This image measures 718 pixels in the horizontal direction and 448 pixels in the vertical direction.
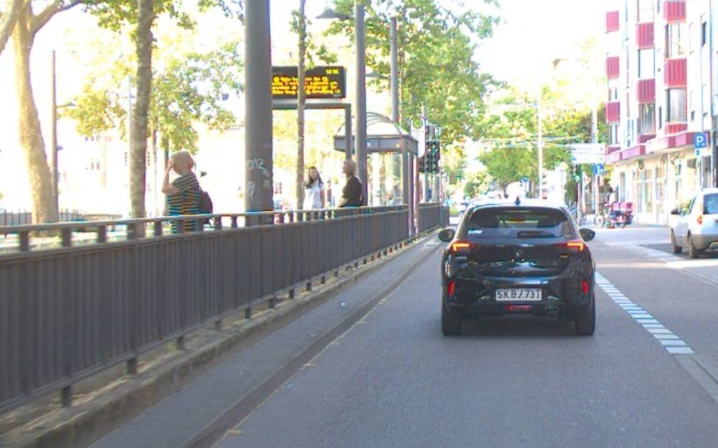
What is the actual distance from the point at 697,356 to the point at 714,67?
42.9 meters

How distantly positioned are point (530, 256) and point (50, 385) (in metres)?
7.82

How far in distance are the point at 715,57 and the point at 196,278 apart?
152 ft

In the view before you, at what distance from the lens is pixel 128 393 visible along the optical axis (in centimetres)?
917

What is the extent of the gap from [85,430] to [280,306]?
7.85 metres

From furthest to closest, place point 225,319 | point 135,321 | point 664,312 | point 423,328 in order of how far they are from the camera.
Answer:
1. point 664,312
2. point 423,328
3. point 225,319
4. point 135,321

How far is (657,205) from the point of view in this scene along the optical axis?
237ft

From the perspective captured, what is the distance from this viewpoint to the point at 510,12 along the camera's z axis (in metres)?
43.1

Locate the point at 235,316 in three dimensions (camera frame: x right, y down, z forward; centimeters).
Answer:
(-107, 78, 1294)

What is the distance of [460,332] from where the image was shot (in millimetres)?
15310

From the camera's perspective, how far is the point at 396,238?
1239 inches

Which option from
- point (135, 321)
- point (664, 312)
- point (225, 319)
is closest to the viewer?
point (135, 321)

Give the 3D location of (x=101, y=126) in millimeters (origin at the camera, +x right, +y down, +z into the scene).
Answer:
(-12203, -4513, 71009)

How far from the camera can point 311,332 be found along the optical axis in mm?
15348

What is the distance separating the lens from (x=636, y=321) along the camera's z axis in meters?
18.2

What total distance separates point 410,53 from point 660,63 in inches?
1260

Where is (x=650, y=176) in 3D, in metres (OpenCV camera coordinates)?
(15.58, -2.38, 75.91)

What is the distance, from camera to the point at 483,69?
1718 inches

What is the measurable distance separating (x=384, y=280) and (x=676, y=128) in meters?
40.1

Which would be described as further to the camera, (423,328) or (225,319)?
(423,328)

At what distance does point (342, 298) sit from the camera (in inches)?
781

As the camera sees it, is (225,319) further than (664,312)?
No
